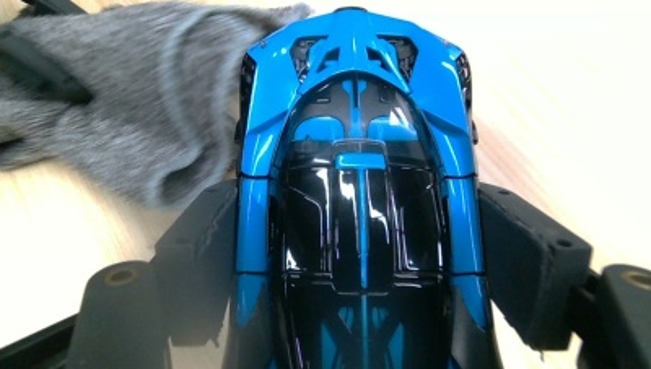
Input: Between the spot at pixel [46, 129] and the blue toy car at [360, 192], what's the distance? Report lengths in centimeters. Format: JSON
Output: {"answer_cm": 17.2}
Input: I need to know if the blue toy car at [360, 192] is closer than 5.2cm to the camera. Format: JSON
Output: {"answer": false}
Input: how about the spot at pixel [266, 316], is it farther than 15cm from the camera
Format: JSON
Output: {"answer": false}
Input: Along the viewing direction, how far away is the spot at pixel [365, 77]? Report lengths in centimeters. Format: JSON
Output: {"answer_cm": 8.9}
Input: what is distance of the spot at pixel [62, 296] to the camera
Report lengths in centimeters. Format: JSON
Output: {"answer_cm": 16.1}
